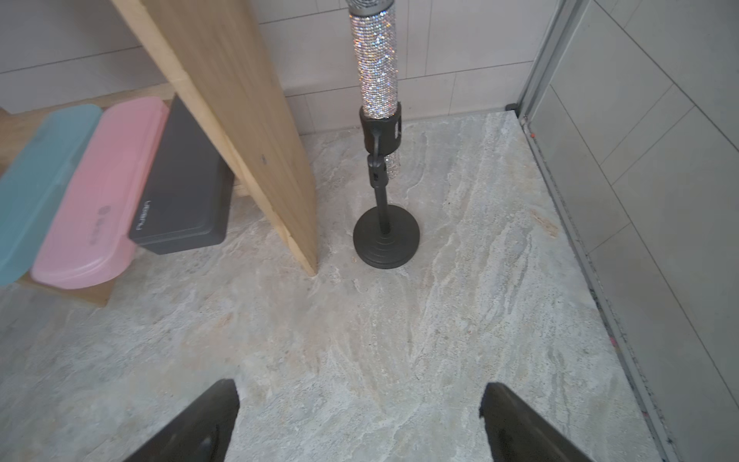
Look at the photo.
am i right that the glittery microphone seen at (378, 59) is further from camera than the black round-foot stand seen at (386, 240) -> No.
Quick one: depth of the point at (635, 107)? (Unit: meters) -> Approximately 0.331 meters.
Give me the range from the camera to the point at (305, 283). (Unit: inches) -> Approximately 17.0 inches.
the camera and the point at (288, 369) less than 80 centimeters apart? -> Yes.
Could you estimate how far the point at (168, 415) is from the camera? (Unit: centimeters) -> Approximately 37.0 centimeters.
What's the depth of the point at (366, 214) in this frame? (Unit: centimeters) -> Approximately 45.8 centimeters.
